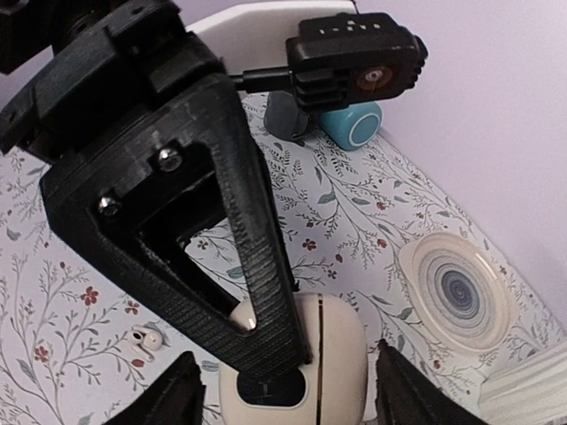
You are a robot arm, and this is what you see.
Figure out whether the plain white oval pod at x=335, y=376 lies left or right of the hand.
right
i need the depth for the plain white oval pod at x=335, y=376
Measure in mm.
72
